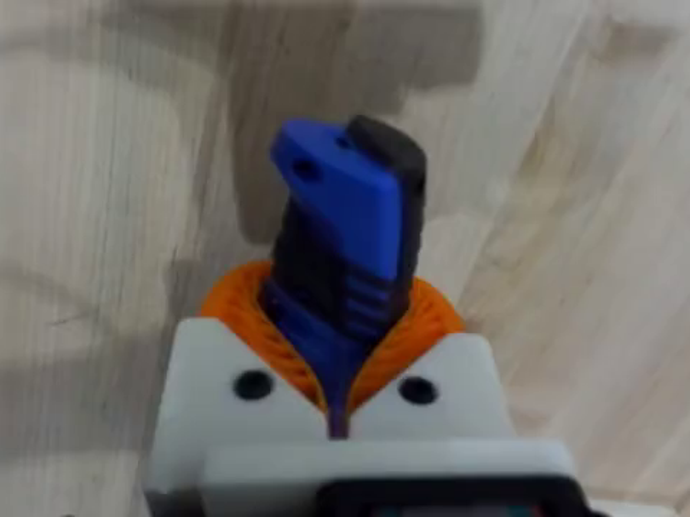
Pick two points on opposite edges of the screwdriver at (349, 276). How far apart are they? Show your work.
Actual span ~ 4.7 cm
Edges: (271, 271), (411, 281)
Span in the image = sqrt((411 - 271)**2 + (281 - 271)**2) = 140 px
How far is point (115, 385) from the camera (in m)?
0.258
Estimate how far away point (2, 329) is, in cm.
23.6
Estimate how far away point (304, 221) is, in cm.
16.5
